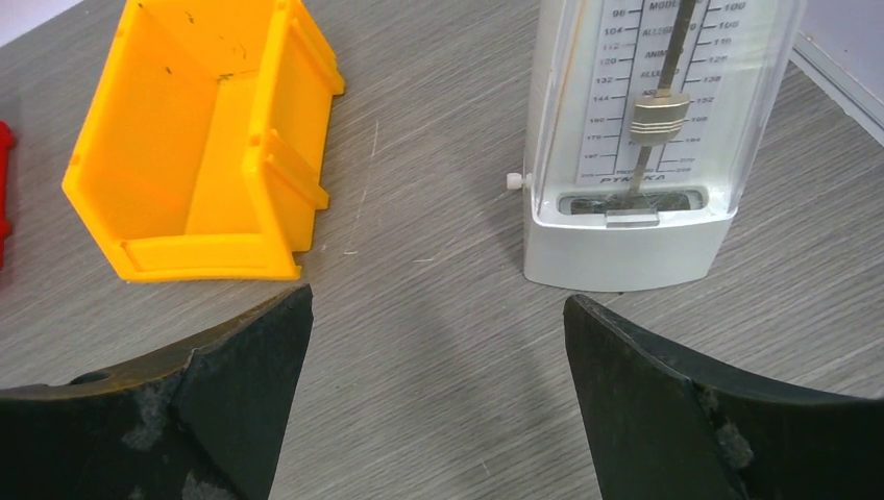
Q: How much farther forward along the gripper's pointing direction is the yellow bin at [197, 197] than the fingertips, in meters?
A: Still 0.149 m.
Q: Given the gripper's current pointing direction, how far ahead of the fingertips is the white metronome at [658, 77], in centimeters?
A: Roughly 3.7 cm.
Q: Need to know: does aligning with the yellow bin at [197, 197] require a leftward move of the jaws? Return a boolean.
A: true
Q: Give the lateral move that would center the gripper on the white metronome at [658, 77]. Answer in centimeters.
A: About 6.3 cm to the right, I think.
